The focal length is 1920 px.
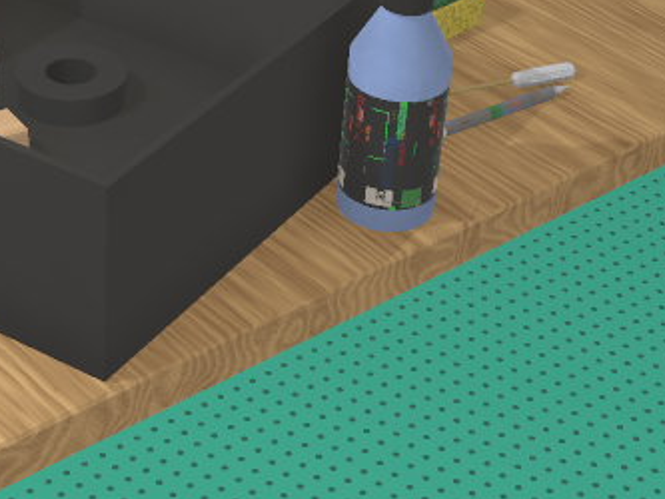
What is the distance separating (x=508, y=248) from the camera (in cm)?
225.8

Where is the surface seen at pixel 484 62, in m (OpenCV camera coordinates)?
(0.100, -0.123, 1.270)

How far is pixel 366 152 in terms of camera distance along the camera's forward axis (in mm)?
1078

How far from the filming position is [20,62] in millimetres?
1184

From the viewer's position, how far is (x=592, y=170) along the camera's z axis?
1180 millimetres

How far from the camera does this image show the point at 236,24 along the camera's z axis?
3.963ft

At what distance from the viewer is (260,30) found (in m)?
1.20

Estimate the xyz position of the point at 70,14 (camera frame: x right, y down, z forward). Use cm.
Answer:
(-17.6, -15.7, 127.6)

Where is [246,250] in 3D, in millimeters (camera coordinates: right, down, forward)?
(-48, 1, 1071)

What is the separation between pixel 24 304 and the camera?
98.0 cm

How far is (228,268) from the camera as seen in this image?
1.06m

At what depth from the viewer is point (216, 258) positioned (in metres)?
1.04
